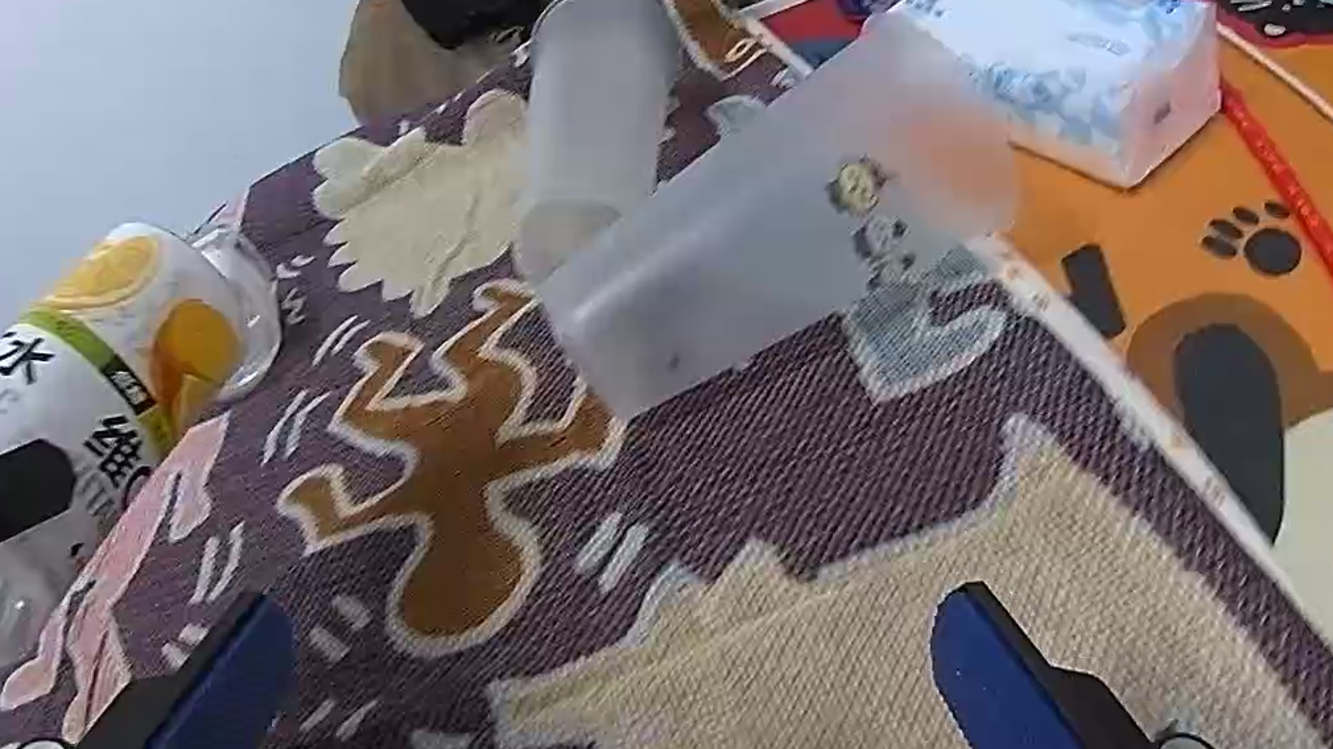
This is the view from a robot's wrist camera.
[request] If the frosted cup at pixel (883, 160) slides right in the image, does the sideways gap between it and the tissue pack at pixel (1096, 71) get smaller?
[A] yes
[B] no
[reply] A
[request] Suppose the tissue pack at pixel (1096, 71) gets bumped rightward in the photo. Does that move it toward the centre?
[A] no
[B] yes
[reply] A
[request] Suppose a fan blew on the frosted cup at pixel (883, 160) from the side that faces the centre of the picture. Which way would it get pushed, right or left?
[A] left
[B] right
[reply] B
